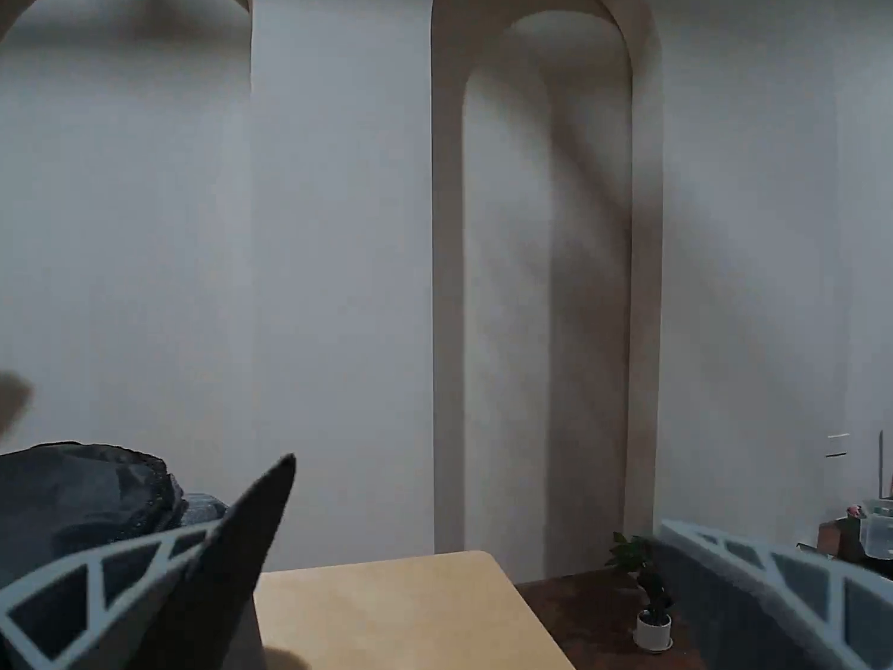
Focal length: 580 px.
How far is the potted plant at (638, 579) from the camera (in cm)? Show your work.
True span ≈ 36.6 cm
Edge pixels: (623, 535), (664, 651)
Span in pixels = √((664 − 623)² + (651 − 535)²) = 123 px
Distance = focal length × true span ÷ span in pixels = 580 × 36.6 ÷ 123 = 172.6 cm
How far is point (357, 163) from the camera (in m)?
1.563
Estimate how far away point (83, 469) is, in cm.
34.1
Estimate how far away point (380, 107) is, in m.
1.566
